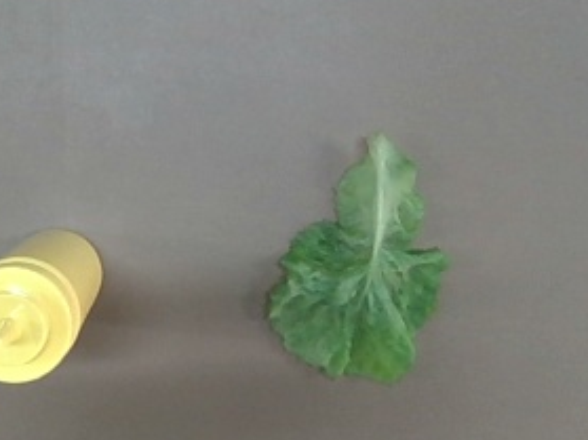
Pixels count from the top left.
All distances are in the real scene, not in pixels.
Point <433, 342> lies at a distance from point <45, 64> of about 34 centimeters.
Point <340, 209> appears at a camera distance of 59 centimeters.
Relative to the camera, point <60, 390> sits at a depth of 57 centimeters.
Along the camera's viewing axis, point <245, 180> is 58 centimeters out.
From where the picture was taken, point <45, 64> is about 55 centimeters away.
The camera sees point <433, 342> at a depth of 61 centimeters.
